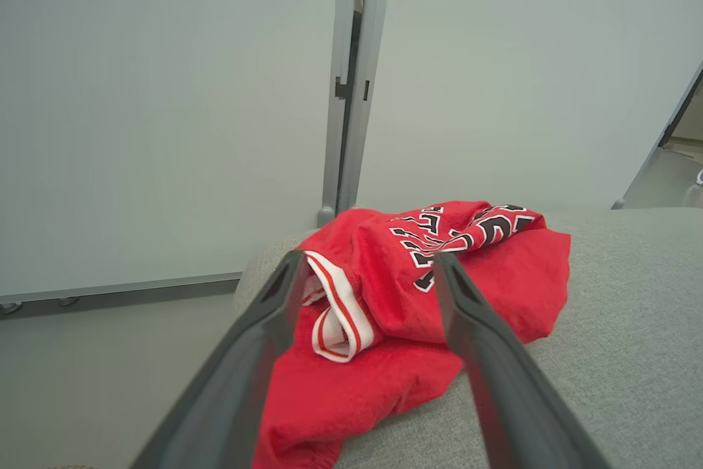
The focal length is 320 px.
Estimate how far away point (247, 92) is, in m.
0.531
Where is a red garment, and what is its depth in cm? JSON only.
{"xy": [368, 320], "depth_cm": 19.6}
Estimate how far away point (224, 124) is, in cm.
54.6
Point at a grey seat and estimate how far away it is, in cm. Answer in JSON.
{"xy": [655, 357], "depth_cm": 26.7}
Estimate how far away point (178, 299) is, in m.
0.724
